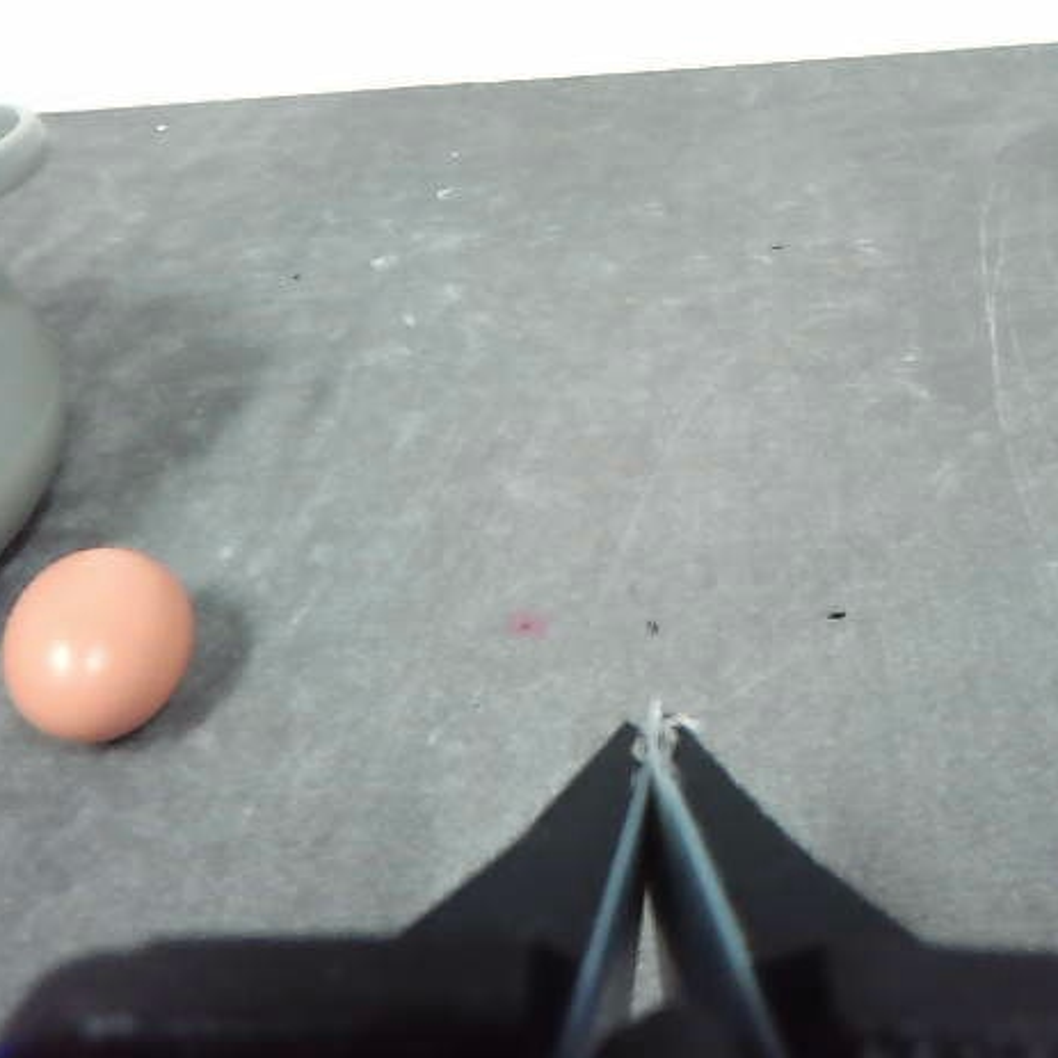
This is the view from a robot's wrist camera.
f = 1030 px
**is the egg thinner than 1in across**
no

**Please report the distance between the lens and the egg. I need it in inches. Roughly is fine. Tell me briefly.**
I'd estimate 10in.

